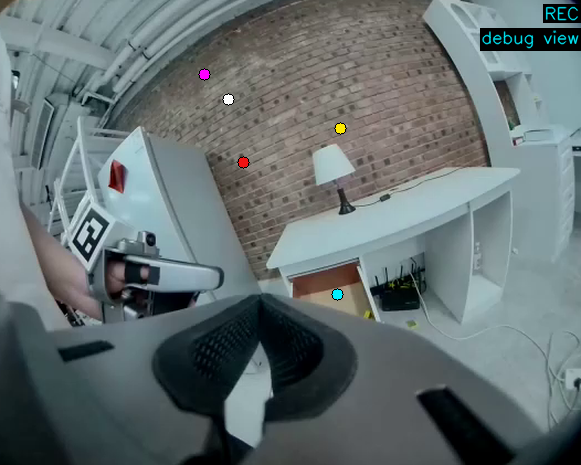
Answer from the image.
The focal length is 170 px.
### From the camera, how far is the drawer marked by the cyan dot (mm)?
710

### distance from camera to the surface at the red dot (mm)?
1102

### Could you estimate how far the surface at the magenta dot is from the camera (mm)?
884

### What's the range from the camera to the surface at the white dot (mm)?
958

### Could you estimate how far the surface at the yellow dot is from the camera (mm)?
970

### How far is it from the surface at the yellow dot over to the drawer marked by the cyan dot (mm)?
980

